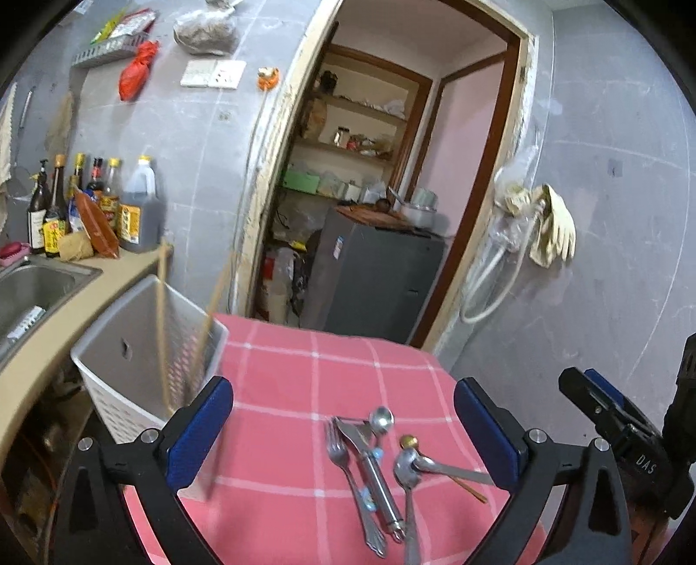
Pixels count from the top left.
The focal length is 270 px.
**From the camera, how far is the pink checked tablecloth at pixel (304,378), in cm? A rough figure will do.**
36

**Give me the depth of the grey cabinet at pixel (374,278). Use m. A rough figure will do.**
1.20

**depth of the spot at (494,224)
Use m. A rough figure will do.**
0.74

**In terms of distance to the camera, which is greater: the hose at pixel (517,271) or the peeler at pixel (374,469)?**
hose

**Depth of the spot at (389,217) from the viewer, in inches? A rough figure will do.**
48

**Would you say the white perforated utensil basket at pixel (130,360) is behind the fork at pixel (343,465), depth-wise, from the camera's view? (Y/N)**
N

